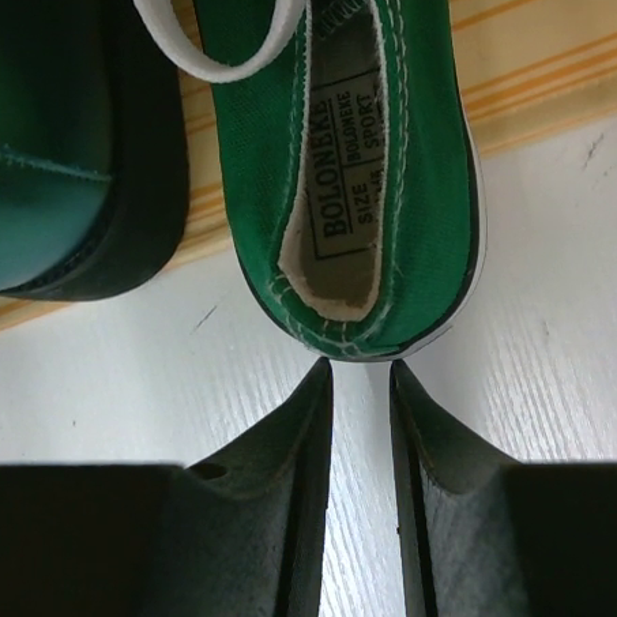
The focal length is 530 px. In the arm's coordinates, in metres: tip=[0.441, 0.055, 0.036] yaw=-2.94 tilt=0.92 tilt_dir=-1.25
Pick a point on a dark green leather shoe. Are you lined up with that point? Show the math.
Dark green leather shoe: at (15, 132)
Going straight down, the gripper lands at: (371, 364)
Gap right in the picture ≈ -0.066 m
Gap up in the picture ≈ 0.055 m
Picture right, in the arm's axes = (cos(yaw), sin(yaw)) = (cos(-2.94), sin(-2.94)) = (-0.980, -0.200)
Picture up, in the arm's axes = (-sin(yaw), cos(yaw)) = (0.200, -0.980)
Move = gap right * picture right + gap up * picture up = -0.066 * (-0.980, -0.200) + 0.055 * (0.200, -0.980) = (0.076, -0.041) m
Target = tip + move = (0.441, 0.055) + (0.076, -0.041) = (0.517, 0.014) m
Length of the move = sqrt(0.076^2 + (-0.041)^2) = 0.086 m
Lined up (within 0.02 m)? 0.086 >= 0.02, so no
